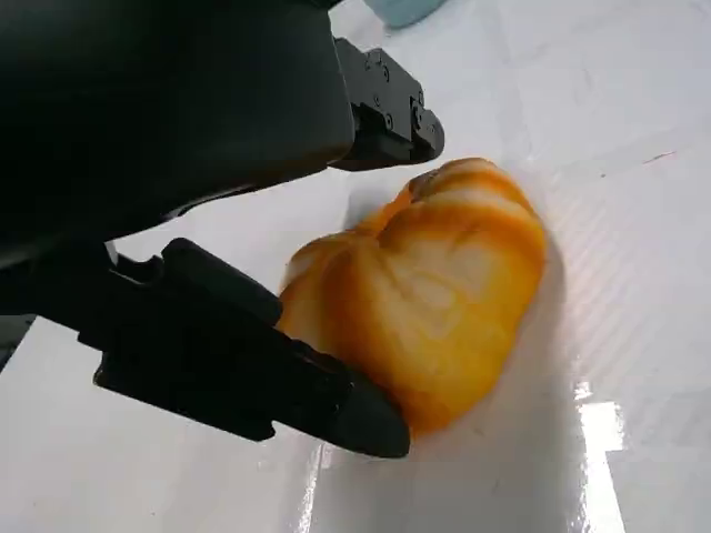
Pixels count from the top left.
Give me the difference in range between the spot at column 506, row 121 and the spot at column 409, row 472, the first being farther.
[1] 1.8 centimetres
[2] 2.8 centimetres
[3] 7.1 centimetres
[4] 4.5 centimetres
3
How much extra distance from the camera does the spot at column 468, row 102 have compared with the spot at column 646, row 97?
[1] 1.0 centimetres
[2] 1.9 centimetres
[3] 3.6 centimetres
[4] 6.6 centimetres
4
Which is closest to the camera between the spot at column 360, row 181 and the spot at column 183, row 480?
[1] the spot at column 183, row 480
[2] the spot at column 360, row 181
1
Estimate the distance between the camera and the spot at column 654, row 168.
[1] 9.9 centimetres
[2] 15.1 centimetres
2
